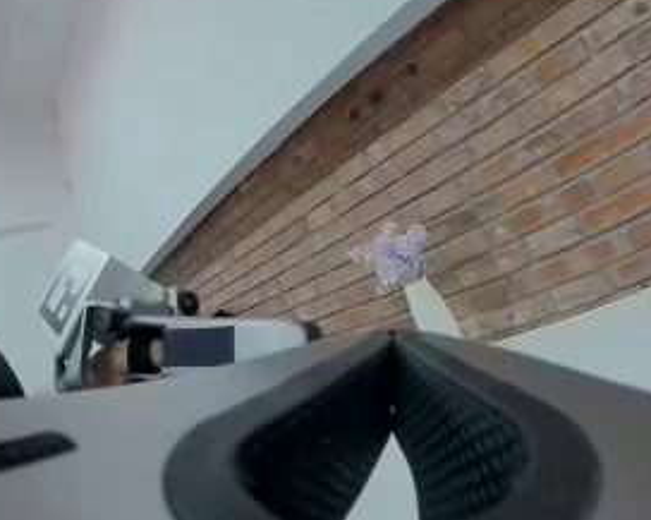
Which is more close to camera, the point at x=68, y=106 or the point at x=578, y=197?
the point at x=578, y=197
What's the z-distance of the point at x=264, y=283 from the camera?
approx. 1.36 meters
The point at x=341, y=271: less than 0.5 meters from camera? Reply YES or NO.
NO
